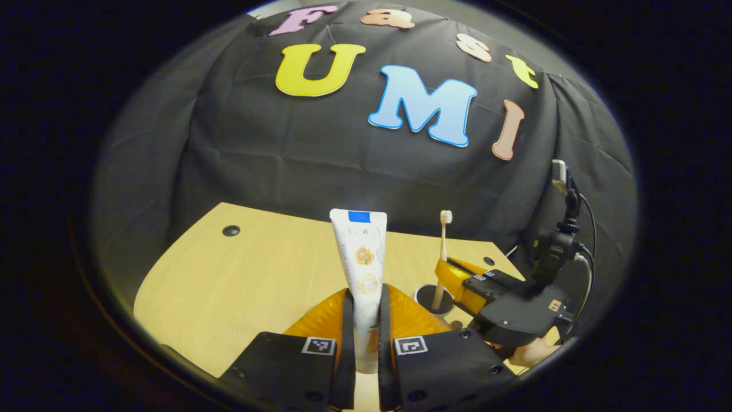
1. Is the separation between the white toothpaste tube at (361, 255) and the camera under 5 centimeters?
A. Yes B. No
B
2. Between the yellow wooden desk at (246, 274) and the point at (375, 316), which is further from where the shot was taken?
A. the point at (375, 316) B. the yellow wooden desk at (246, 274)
B
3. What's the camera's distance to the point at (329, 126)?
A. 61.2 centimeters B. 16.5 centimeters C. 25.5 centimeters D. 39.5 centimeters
A
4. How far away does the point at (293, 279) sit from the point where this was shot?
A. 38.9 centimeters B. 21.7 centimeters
A
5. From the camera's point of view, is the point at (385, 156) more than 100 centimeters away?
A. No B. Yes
A
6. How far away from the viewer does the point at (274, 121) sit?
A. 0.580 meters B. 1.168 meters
A
